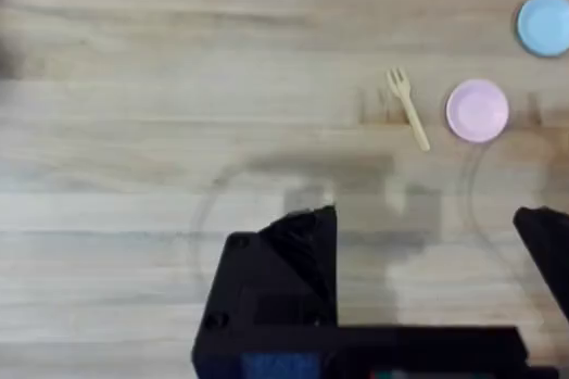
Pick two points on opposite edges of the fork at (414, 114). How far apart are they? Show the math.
Real span ~ 10.7 cm
Endpoints: (391, 68), (429, 144)
Span in the image = sqrt((429 - 391)**2 + (144 - 68)**2) = 85 px
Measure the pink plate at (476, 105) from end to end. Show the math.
Real span ~ 7.8 cm
Endpoints: (477, 79), (477, 141)
Span in the image = 141 - 79 = 62 px
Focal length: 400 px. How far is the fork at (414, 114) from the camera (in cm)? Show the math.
Depth = focal length * real span / span in the image = 400 * 10.7 / 85 = 50.4 cm
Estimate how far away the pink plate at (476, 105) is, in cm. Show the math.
Depth = focal length * real span / span in the image = 400 * 7.8 / 62 = 50.3 cm
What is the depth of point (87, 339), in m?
0.483
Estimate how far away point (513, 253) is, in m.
0.512
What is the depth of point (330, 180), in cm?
49.7
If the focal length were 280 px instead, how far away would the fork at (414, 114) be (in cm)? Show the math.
Depth = focal length * real span / span in the image = 280 * 10.7 / 85 = 35.2 cm
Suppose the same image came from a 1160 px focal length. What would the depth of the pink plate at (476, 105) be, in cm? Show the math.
Depth = focal length * real span / span in the image = 1160 * 7.8 / 62 = 145.9 cm
